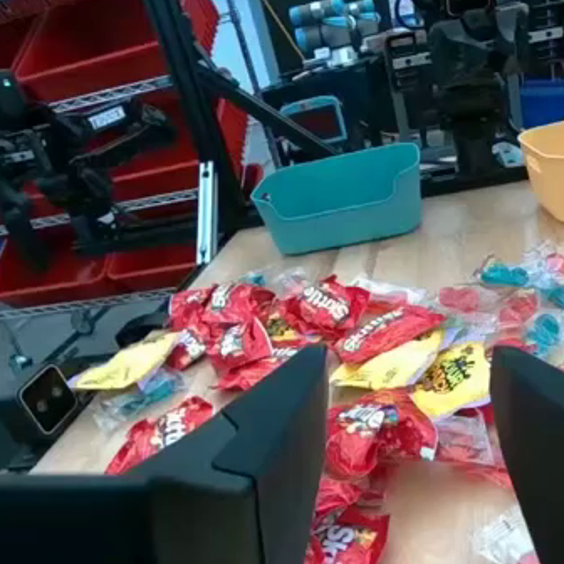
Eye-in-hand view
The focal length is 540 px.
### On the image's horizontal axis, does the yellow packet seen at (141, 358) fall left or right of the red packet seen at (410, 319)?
left

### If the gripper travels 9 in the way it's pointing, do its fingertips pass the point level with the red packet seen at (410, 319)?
No.

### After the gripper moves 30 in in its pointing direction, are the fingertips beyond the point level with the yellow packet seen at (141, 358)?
Yes.

